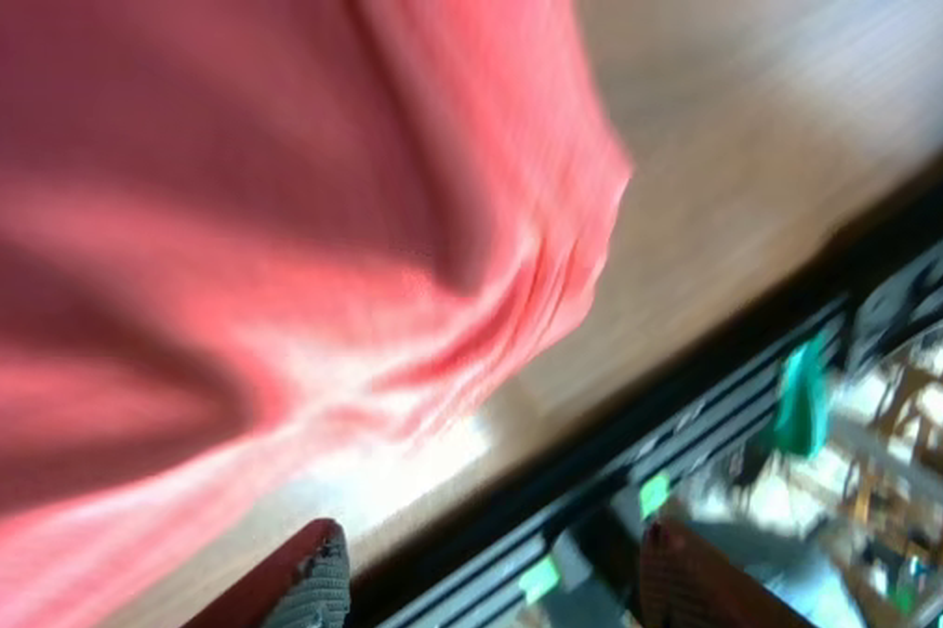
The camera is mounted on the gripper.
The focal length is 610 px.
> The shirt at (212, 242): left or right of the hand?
left
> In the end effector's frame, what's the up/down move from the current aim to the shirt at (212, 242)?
up 3.1 cm
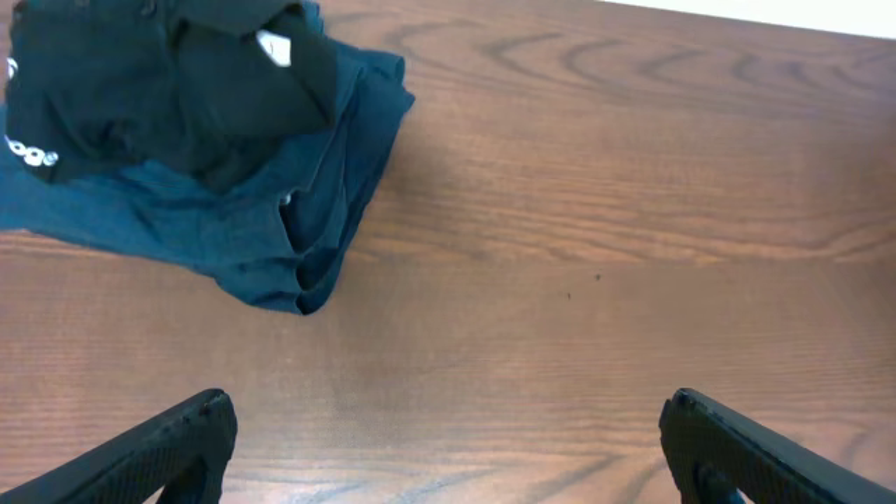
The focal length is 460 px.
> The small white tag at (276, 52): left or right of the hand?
left
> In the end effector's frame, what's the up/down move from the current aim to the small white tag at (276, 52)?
up 5.7 cm
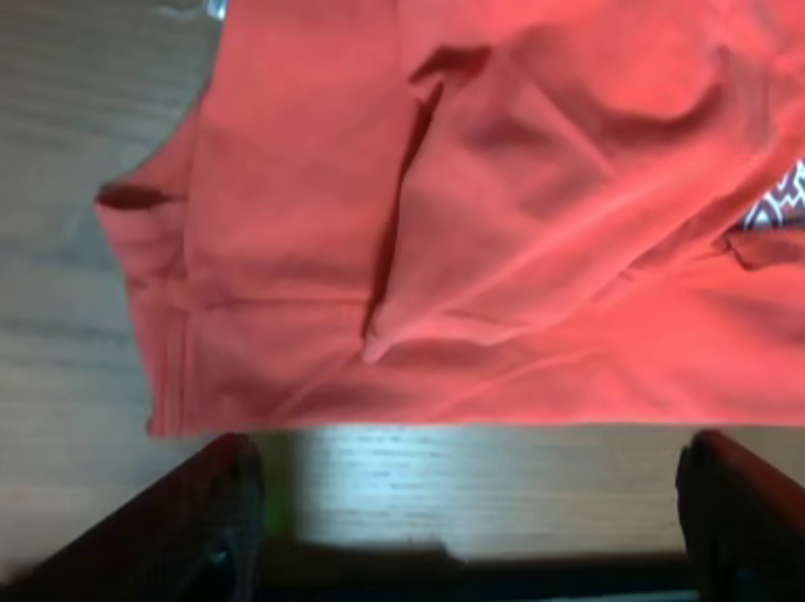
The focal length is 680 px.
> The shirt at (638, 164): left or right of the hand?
right
